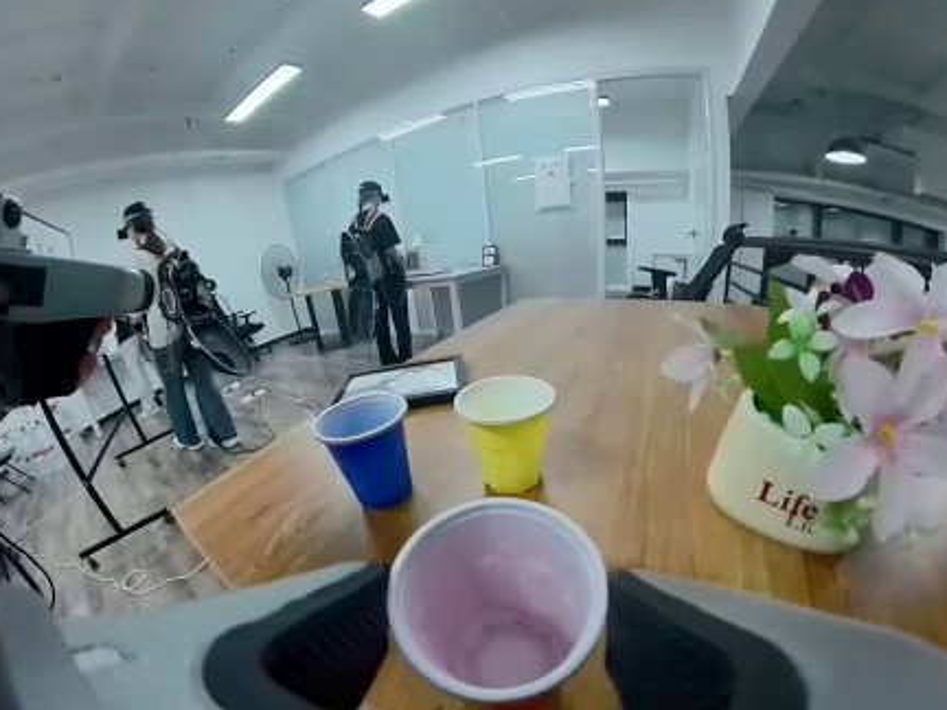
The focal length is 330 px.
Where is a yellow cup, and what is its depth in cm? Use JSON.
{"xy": [507, 430], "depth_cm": 21.8}
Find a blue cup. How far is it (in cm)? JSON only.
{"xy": [367, 450], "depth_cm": 22.5}
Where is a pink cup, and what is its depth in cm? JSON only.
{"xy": [498, 599], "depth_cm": 11.7}
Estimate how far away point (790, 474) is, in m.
0.154
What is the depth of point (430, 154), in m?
2.924
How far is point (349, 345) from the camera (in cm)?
397.2
